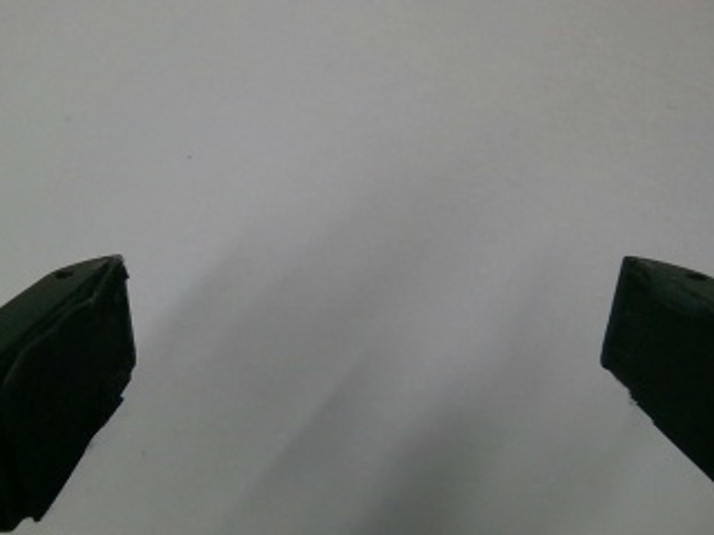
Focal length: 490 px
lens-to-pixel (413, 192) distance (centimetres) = 16.9
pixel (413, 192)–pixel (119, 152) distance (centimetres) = 11.6
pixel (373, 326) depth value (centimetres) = 15.0
